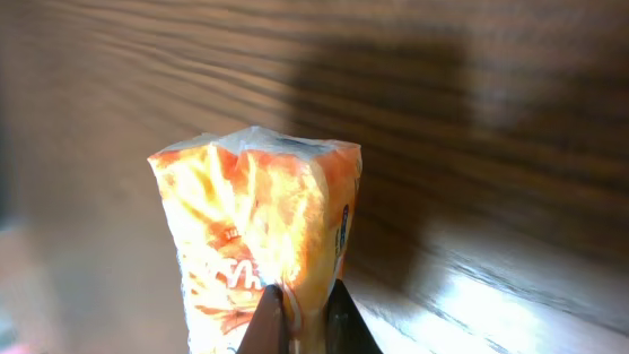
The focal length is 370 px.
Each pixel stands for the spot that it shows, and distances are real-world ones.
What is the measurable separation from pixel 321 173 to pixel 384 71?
0.136 ft

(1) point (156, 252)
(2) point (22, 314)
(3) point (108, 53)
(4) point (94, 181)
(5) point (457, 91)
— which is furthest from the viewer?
(2) point (22, 314)

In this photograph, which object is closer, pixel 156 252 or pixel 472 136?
pixel 472 136

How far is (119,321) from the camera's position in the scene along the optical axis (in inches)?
10.92

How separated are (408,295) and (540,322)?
34 mm

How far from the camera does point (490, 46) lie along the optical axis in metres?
0.08

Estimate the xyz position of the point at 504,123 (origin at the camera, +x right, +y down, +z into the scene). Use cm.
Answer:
(4.4, -1.2, 8.7)

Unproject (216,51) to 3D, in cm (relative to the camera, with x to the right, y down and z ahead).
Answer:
(-3.7, -4.7, 13.6)

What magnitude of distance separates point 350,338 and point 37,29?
28.9 cm

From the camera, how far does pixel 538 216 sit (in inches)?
3.43

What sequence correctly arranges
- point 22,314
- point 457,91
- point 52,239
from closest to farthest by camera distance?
point 457,91 → point 52,239 → point 22,314

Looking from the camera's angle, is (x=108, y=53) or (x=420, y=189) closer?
(x=420, y=189)

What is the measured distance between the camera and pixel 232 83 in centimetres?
13.5

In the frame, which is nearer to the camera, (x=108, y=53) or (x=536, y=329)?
(x=536, y=329)

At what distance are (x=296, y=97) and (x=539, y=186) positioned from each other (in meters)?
0.07

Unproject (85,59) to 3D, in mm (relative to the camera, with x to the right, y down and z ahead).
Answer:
(-132, -68, 204)

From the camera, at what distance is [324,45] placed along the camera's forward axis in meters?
0.11

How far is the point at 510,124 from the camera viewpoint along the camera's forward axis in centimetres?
8.6

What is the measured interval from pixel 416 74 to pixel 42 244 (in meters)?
0.43

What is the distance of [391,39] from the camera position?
96 mm

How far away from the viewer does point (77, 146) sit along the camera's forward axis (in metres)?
0.24

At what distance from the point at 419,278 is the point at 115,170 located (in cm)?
18.7

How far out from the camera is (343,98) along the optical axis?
0.11 meters
